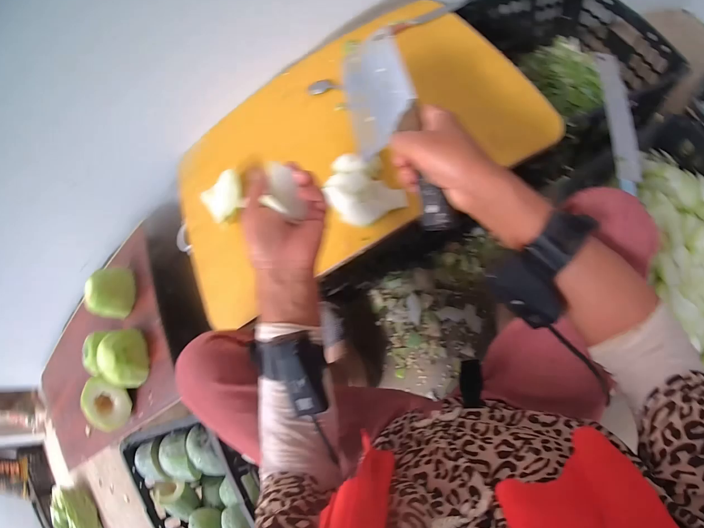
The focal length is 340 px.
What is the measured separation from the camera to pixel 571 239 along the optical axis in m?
0.221

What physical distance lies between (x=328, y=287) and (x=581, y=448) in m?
0.579

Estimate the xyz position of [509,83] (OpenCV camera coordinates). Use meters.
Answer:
(0.202, -0.253, 0.384)

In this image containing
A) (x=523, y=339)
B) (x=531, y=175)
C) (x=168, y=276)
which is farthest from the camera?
(x=168, y=276)

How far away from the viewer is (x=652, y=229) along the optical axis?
0.774 ft

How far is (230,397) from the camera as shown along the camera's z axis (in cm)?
33.1

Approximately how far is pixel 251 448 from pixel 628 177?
24.67 inches

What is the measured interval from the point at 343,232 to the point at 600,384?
361mm

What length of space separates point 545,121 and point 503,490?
1.357ft

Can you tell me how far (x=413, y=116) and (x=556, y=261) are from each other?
0.620 ft

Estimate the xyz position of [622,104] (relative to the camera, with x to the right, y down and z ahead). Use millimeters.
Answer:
(416, -274, 378)

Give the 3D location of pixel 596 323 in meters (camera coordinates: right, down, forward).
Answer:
(0.201, 0.047, 0.228)

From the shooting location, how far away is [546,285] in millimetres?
233

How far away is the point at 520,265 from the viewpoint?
0.773 ft

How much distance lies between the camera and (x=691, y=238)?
33.7cm

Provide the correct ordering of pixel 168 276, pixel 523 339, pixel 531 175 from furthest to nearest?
pixel 168 276 > pixel 531 175 > pixel 523 339

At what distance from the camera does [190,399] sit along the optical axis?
1.134 feet

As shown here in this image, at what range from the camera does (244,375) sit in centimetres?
33.0

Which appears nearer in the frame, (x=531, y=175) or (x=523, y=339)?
(x=523, y=339)

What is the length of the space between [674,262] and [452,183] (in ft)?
1.371

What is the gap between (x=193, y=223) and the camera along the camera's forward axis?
56.9 cm
